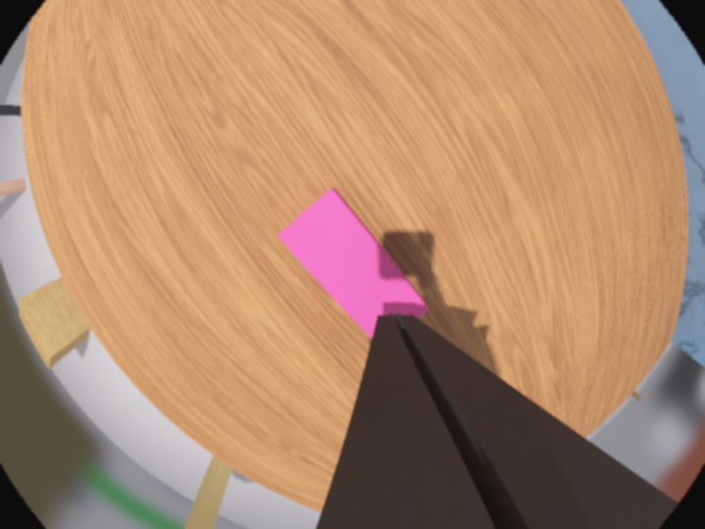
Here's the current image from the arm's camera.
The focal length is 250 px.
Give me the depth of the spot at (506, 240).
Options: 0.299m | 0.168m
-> 0.168m
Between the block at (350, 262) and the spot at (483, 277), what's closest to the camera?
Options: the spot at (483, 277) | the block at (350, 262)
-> the block at (350, 262)
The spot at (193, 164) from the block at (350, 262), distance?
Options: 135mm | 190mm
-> 135mm
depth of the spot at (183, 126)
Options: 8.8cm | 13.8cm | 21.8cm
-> 13.8cm
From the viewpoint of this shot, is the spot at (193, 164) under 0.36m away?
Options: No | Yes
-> Yes
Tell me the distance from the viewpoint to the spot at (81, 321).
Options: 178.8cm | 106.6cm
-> 106.6cm
